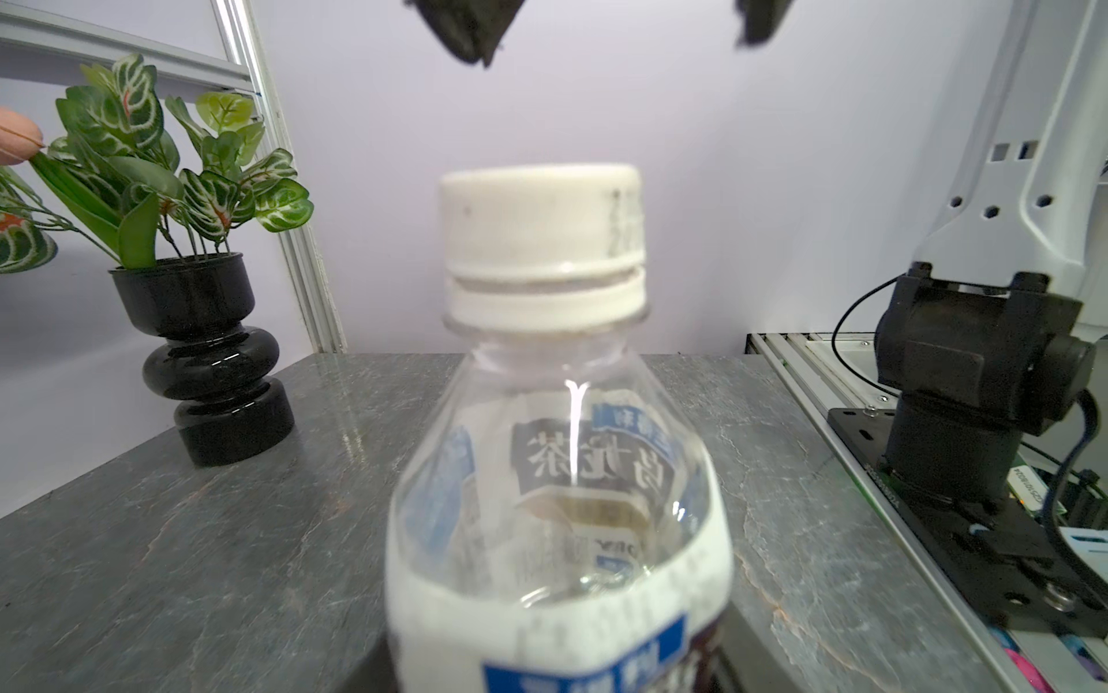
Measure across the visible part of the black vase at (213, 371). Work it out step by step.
Actual span ≈ 18.0 cm
Endpoints: (179, 259), (241, 460)
Span in the image = √((241 − 179)² + (460 − 259)²) = 210 px
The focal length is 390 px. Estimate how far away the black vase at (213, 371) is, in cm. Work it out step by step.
Distance from the camera = focal length × actual span / span in the image = 390 × 18.0 / 210 = 33.4 cm
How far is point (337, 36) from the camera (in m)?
0.55
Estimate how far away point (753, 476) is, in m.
0.31
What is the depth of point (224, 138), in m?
0.31
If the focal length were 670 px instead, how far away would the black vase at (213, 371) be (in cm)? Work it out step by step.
Distance from the camera = focal length × actual span / span in the image = 670 × 18.0 / 210 = 57.4 cm
